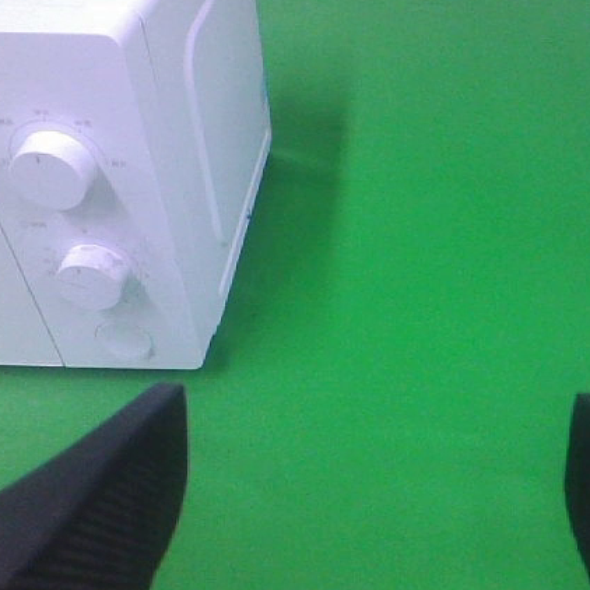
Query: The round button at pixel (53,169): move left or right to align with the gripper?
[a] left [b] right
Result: b
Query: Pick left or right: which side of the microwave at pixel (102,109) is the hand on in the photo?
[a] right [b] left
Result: a
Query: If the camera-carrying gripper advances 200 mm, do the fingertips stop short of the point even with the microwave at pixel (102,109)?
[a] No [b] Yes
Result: b
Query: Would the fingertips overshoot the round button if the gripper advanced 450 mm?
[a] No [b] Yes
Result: b
